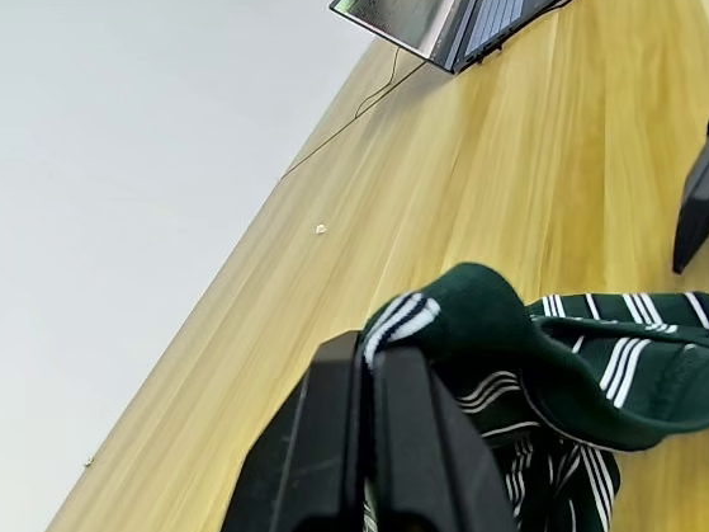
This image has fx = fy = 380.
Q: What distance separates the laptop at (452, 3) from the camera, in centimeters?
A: 64.3
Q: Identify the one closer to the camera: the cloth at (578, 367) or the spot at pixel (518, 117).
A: cloth at (578, 367)
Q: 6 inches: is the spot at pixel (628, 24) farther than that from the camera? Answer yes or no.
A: yes
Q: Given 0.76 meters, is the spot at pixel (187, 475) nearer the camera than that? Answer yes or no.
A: yes
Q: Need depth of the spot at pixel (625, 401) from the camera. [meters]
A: 0.150
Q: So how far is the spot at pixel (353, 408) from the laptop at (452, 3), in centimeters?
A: 73.7
